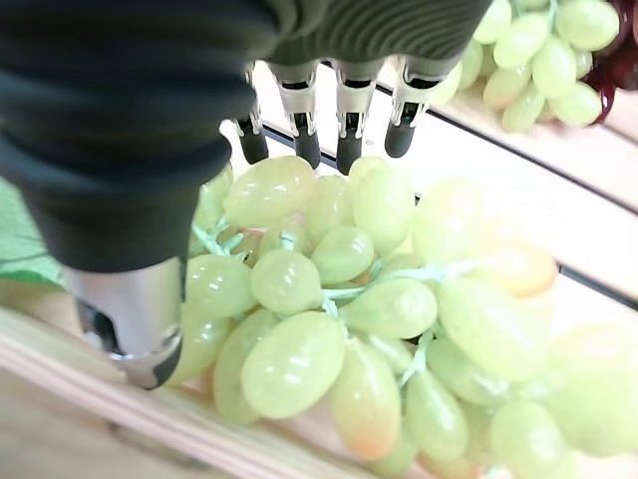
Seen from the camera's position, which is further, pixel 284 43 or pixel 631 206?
pixel 631 206

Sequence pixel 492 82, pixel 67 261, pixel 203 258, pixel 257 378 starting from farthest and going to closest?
1. pixel 492 82
2. pixel 203 258
3. pixel 257 378
4. pixel 67 261

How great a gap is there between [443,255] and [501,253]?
2.4 centimetres

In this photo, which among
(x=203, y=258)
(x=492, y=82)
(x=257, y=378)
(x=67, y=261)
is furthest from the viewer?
(x=492, y=82)

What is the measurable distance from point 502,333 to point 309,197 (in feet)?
0.29

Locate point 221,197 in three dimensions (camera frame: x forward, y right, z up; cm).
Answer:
(14.1, -3.7, 2.6)

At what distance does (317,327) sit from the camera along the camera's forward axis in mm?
105

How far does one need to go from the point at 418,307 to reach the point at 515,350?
0.120ft

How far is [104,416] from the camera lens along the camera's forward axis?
0.430 feet

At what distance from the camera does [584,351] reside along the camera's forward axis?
11.6cm

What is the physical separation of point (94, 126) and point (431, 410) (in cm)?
13.3

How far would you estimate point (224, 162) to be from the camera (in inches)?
2.24

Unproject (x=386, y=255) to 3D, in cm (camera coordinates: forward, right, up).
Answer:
(12.5, 3.3, 0.0)

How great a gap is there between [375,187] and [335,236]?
0.085 feet

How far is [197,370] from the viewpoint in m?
0.13

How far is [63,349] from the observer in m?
0.14

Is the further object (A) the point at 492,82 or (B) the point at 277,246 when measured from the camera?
(A) the point at 492,82

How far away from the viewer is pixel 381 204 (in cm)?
12.3

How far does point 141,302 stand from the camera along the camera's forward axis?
2.47 inches

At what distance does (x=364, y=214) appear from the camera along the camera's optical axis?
0.13m

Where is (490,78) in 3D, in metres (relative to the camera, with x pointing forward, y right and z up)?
(0.210, 0.124, 0.118)

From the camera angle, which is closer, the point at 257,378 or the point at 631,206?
the point at 257,378

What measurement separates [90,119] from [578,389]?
0.524ft
